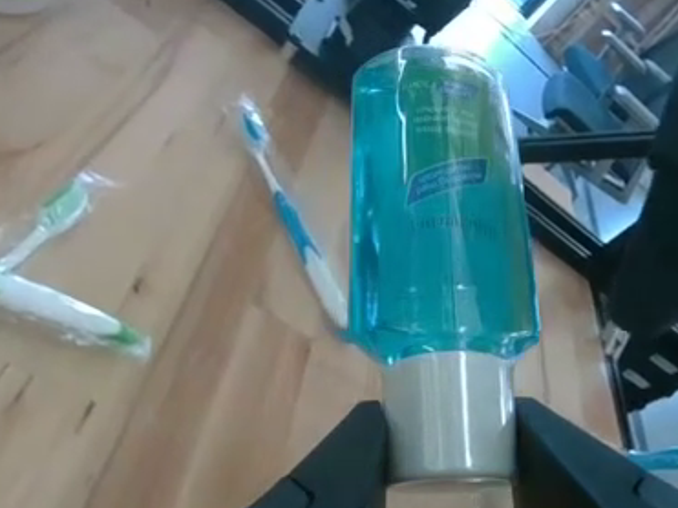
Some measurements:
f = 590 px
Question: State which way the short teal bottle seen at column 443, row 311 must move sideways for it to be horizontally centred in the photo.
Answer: left

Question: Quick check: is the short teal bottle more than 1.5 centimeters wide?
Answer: yes

